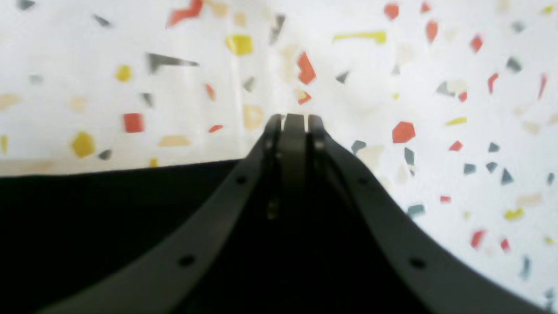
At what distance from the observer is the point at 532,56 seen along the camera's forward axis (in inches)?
5.93

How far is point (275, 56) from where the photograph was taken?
0.472ft

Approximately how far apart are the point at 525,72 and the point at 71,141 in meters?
0.242

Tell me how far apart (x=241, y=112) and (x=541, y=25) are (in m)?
0.174

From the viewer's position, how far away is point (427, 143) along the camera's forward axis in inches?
6.05

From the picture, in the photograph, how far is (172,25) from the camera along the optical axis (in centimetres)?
13.9

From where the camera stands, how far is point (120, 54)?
0.139m

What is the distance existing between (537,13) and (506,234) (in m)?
0.128

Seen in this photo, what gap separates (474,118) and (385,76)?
5.8cm

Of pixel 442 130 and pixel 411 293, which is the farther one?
pixel 442 130

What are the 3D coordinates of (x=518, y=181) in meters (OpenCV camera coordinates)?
(0.143, 0.015, 0.159)

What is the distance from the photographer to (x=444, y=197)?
0.158 m

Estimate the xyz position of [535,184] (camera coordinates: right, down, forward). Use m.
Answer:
(0.155, 0.017, 0.160)

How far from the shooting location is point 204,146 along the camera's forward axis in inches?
5.76

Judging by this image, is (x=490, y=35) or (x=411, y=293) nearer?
(x=411, y=293)

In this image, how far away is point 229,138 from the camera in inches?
5.78

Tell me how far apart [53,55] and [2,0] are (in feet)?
0.099

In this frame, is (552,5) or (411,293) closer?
(411,293)

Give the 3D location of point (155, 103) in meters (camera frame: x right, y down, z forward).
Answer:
(-0.059, -0.026, 0.143)

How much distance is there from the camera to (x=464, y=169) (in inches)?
6.17
